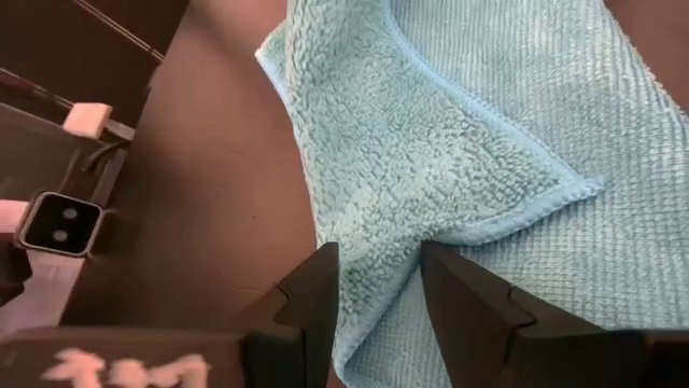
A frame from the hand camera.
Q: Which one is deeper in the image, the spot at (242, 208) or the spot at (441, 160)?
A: The spot at (242, 208) sits farther back.
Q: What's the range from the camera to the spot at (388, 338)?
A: Somewhere near 0.109 metres.
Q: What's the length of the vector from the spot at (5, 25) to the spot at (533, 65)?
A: Roughly 2.420 metres.
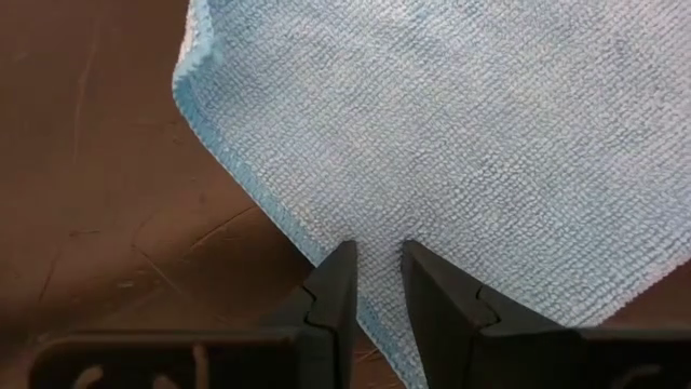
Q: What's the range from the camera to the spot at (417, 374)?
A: Somewhere near 0.105 metres.
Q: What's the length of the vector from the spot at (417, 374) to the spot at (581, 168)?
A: Roughly 0.080 metres.
